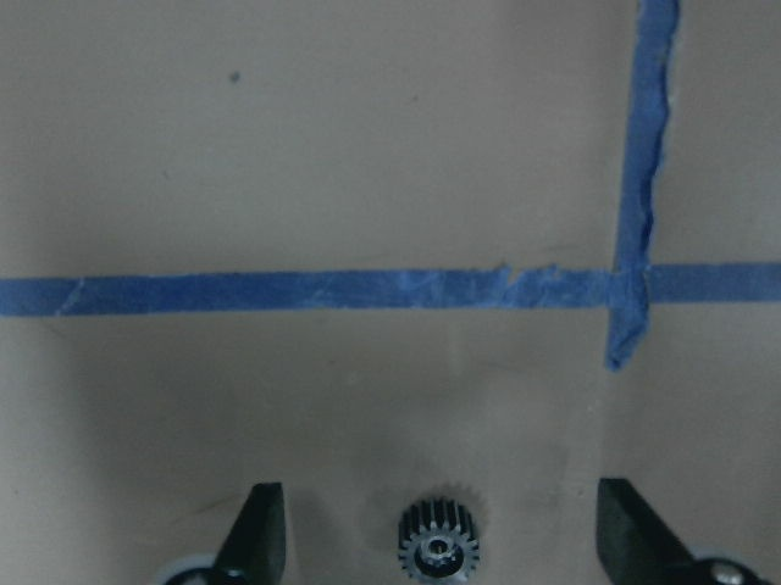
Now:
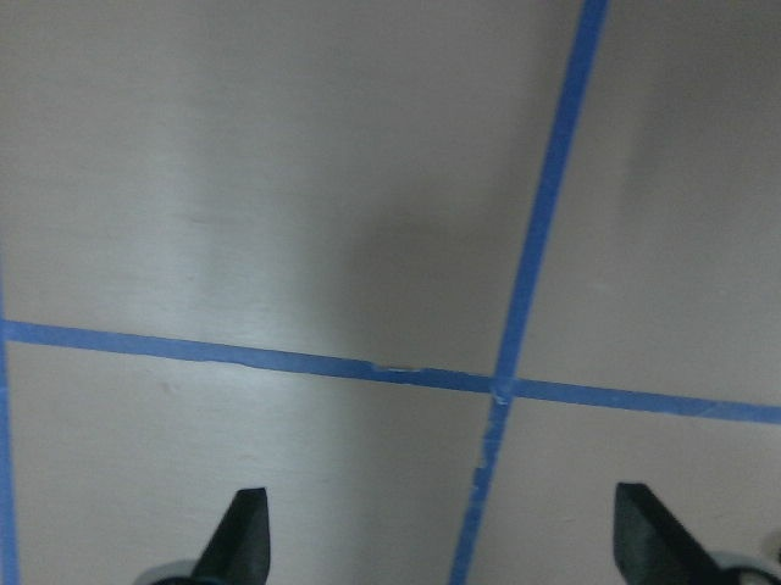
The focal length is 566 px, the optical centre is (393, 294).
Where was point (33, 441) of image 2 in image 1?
out of view
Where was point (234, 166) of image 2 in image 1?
out of view
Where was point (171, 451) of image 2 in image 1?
out of view
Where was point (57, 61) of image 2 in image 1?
out of view
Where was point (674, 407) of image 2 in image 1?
[4, 304]
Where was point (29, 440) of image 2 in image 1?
out of view
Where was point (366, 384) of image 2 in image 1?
out of view
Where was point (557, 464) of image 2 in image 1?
out of view
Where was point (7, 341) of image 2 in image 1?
out of view
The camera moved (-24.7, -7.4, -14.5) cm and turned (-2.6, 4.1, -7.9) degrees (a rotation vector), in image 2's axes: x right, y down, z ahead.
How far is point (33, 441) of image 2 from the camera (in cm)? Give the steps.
In image 1: out of view, so can't triangulate
Depth by eye ≈ 28.1 cm
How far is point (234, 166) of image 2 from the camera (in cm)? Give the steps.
In image 1: out of view, so can't triangulate
Depth by eye ≈ 24.1 cm
